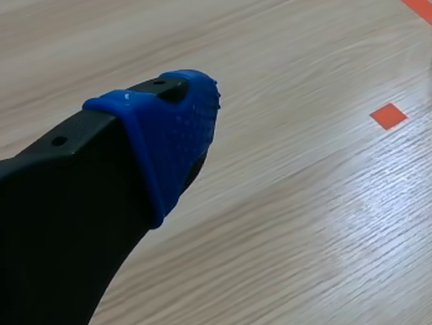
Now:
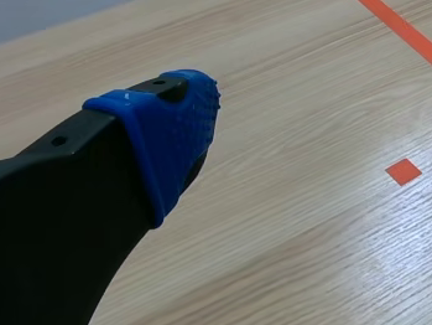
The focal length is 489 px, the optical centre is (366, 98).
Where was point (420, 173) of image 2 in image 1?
[405, 117]
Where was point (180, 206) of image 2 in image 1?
hidden
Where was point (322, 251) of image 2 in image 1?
[307, 194]
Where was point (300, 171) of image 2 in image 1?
[282, 117]
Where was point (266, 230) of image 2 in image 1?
[250, 175]
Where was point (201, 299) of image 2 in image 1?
[184, 244]
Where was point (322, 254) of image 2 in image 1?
[308, 198]
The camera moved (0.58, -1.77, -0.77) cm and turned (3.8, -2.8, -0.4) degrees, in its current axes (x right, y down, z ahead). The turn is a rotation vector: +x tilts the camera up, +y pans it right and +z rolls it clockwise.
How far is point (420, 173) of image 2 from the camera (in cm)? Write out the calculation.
Match in image 1: (405, 117)
Lens distortion: small
With the camera's turn undone = (405, 117) rotated by (-3.8, 2.8, 0.4) degrees = (429, 150)
Parallax in y = 150 - 173 = -23 px
Pixels from centre = 150 - 98 = 52 px
Depth = (focal length × move down - pixels from centre × move ahead) / parallax = (489 × (-1.77) - 52 × (-0.77)) / (-23) = (-865.53 - (-40.04)) / (-23) = -825.49 / (-23) = 35.9 cm
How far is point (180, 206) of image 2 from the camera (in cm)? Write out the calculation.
Match in image 1: hidden, so can't triangulate
Depth by eye ≈ 34.8 cm
